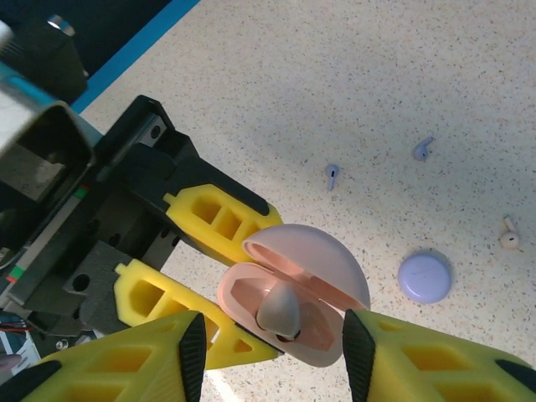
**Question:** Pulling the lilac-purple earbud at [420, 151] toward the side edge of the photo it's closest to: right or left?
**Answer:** right

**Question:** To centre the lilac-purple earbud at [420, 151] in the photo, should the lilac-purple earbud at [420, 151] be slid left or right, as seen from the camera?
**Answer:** left

